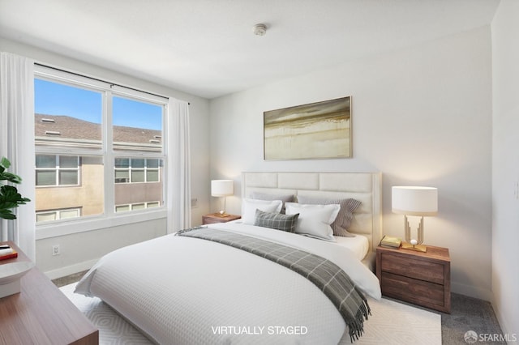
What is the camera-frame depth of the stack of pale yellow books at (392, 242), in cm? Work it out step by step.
Edge pixels: (380, 240), (401, 243)
Real size across the view ≈ 21.1 cm
Size in the image = √((401 − 380)² + (243 − 240)²) = 21 px
Focal length ≈ 240 px
Distance from the camera = focal length × real size / size in the image = 240 × 21.1 / 21 = 241.1 cm
